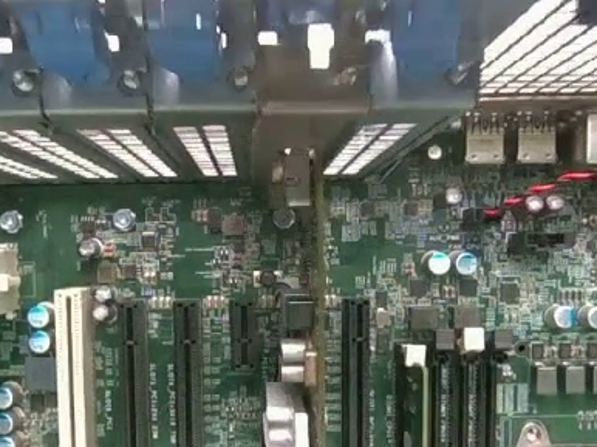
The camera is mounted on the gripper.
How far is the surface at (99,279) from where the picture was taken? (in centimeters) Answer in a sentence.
The distance from the camera to the surface at (99,279) is 21.8cm.
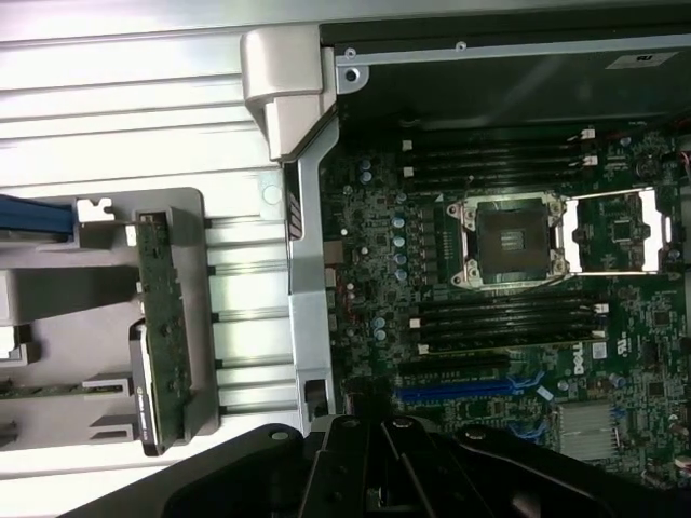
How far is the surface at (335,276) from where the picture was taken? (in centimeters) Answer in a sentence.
The distance from the camera to the surface at (335,276) is 31.6cm.
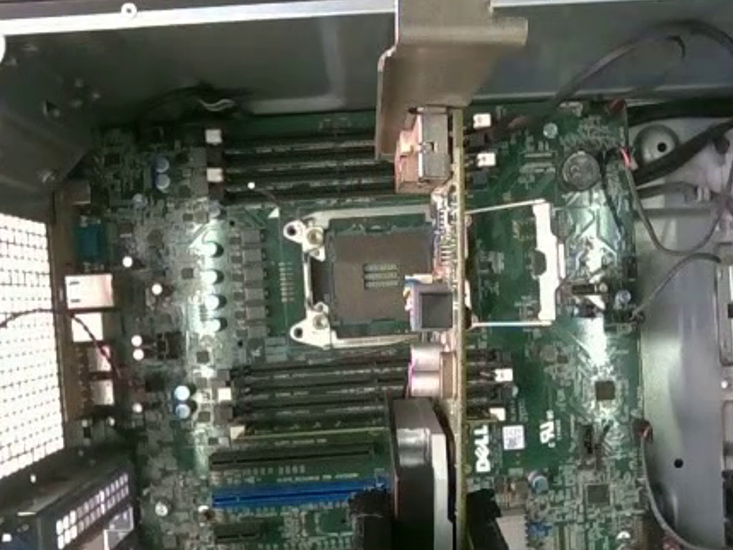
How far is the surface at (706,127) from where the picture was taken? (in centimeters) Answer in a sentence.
The distance from the camera to the surface at (706,127) is 39.0cm.
